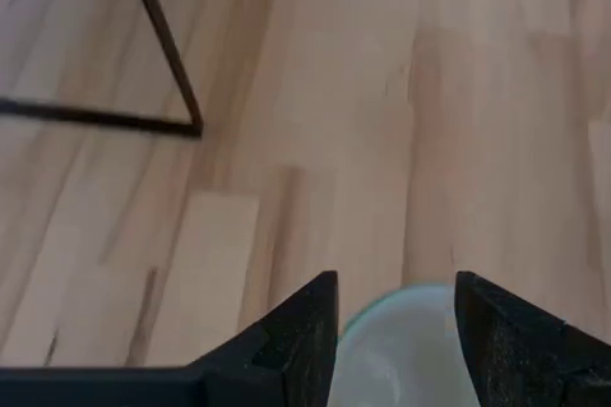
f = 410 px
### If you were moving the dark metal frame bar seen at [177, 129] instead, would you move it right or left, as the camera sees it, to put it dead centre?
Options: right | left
right

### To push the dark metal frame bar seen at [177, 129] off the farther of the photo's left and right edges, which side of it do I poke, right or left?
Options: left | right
left

